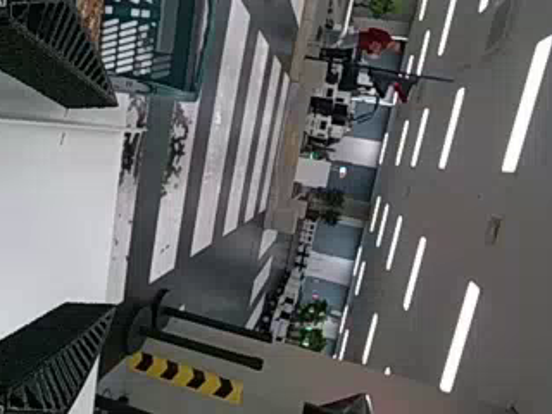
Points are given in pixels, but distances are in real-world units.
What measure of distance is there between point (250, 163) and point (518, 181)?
2808mm

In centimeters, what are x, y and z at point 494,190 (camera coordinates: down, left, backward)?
(-17.1, -224.5, -400.4)

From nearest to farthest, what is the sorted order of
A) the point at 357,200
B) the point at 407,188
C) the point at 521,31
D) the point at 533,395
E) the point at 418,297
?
the point at 533,395 < the point at 521,31 < the point at 418,297 < the point at 407,188 < the point at 357,200

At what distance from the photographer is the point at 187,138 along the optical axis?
8.729 ft

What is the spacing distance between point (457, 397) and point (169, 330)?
88.84 inches

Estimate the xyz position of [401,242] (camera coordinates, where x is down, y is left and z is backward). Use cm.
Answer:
(74.2, -260.9, -804.7)

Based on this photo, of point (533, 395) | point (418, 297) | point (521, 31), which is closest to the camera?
point (533, 395)

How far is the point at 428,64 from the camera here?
9.02 meters

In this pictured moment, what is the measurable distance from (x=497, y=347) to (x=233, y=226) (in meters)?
2.89

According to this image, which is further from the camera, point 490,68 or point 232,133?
point 490,68

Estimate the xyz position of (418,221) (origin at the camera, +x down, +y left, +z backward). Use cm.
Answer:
(26.3, -254.6, -691.2)

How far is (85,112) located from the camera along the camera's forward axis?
0.48m

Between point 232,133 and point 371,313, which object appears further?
point 371,313

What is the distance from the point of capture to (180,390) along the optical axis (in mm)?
2420

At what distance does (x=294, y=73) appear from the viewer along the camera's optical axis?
6.20 metres

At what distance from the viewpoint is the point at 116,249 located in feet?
6.67

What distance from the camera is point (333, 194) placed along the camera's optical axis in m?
15.04

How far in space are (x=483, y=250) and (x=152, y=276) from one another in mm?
3256

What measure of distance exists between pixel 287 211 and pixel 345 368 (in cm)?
420.8

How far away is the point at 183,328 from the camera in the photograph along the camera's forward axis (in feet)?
10.14

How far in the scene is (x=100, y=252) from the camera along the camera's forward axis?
60.3cm

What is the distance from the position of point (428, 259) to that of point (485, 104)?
2303 millimetres

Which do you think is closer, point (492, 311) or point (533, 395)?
point (533, 395)
